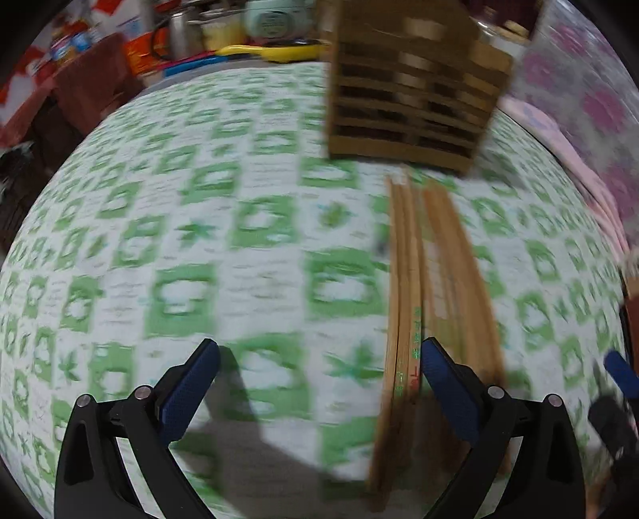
Using depth, how far is the point at (429, 361) from the point at (447, 136) (metres)? -> 0.175 m
I want the depth gap: how far behind the point at (429, 361) is the point at (415, 97) (metres)? -> 0.035 m
Give me the range from the camera to the point at (205, 389). Report lengths in metres. -> 0.087 m
What's the depth of the point at (324, 390) in this frame (metres)? -> 0.106 m
I'd like the distance from the camera to the point at (336, 431). Report lengths in metres. -> 0.096 m
Check which of the point at (447, 136) and the point at (372, 274) is farther from the camera. -> the point at (447, 136)
